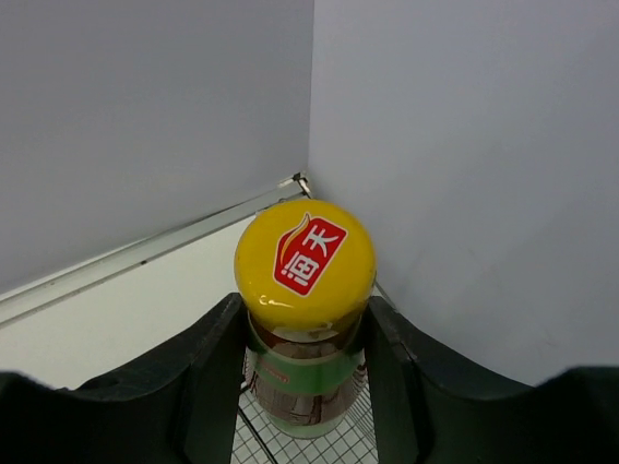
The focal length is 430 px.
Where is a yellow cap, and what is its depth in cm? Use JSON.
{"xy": [304, 256], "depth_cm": 11.1}
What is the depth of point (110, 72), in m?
0.363
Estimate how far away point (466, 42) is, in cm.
27.6
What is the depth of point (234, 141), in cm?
50.6
